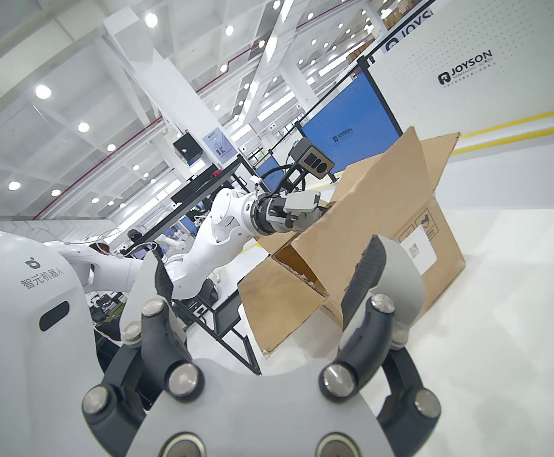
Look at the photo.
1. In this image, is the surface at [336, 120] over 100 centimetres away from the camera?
Yes.
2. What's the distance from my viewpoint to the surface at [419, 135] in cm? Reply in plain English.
The surface at [419, 135] lies at roughly 201 centimetres from the camera.
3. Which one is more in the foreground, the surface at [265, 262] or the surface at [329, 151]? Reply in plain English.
When the surface at [265, 262] and the surface at [329, 151] are compared by distance to the camera, the closer is the surface at [265, 262].
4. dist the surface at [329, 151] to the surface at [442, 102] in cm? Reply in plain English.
The surface at [442, 102] lies at a distance from the surface at [329, 151] of about 149 centimetres.
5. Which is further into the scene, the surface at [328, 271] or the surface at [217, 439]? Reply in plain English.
Between the surface at [328, 271] and the surface at [217, 439], the one lying at greater depth is the surface at [328, 271].
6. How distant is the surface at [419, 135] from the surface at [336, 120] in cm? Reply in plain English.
The Euclidean distance from the surface at [336, 120] to the surface at [419, 135] measures 97 centimetres.
